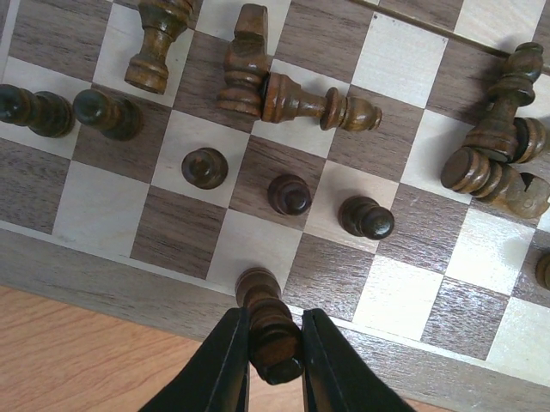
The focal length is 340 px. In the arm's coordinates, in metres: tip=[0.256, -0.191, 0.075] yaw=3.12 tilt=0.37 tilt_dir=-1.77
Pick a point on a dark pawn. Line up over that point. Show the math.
Dark pawn: pixel (43, 111)
Spot straight below the gripper: (277, 329)
Error right in the image ≈ -0.074 m
Error up in the image ≈ 0.065 m
Image right, in the arm's axes = (cos(yaw), sin(yaw)) = (cos(3.12), sin(3.12)) = (-1.000, 0.022)
Image up, in the arm's axes = (-sin(yaw), cos(yaw)) = (-0.022, -1.000)
Move = error right × image right + error up × image up = -0.074 × (-1.000, 0.022) + 0.065 × (-0.022, -1.000) = (0.073, -0.067) m
Target = tip + move = (0.256, -0.191) + (0.073, -0.067) = (0.329, -0.258) m
Length of the move = √(0.073² + (-0.067)²) = 0.099 m
Lined up before moving (within 0.02 m)? 0.099 ≥ 0.02, so no
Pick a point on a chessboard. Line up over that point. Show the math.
Chessboard: pixel (440, 304)
Spot straight below the gripper: (277, 329)
Error right in the image ≈ 0.070 m
Error up in the image ≈ -0.008 m (as if seen from straight overhead; perspective puts the point's pixel above the landing spot)
Image right, in the arm's axes = (cos(yaw), sin(yaw)) = (cos(3.12), sin(3.12)) = (-1.000, 0.022)
Image up, in the arm's axes = (-sin(yaw), cos(yaw)) = (-0.022, -1.000)
Move = error right × image right + error up × image up = 0.070 × (-1.000, 0.022) + (-0.008) × (-0.022, -1.000) = (-0.070, 0.010) m
Target = tip + move = (0.256, -0.191) + (-0.070, 0.010) = (0.186, -0.181) m
Length of the move = √((-0.070)² + 0.010²) = 0.071 m
Lined up before moving (within 0.02 m)? 0.071 ≥ 0.02, so no
